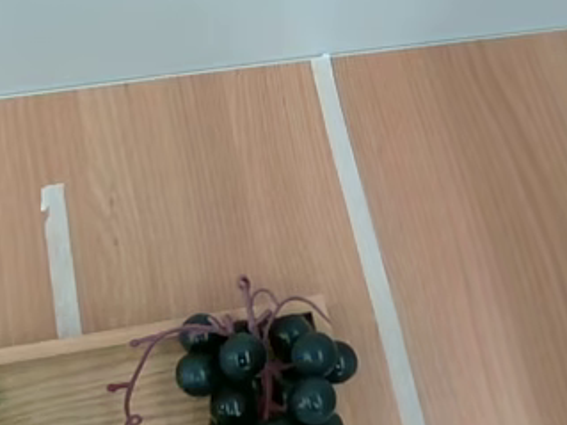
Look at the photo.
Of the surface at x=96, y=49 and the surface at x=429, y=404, the surface at x=96, y=49 is higher.
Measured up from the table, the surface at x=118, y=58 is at 20 mm.
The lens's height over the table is 360 mm.
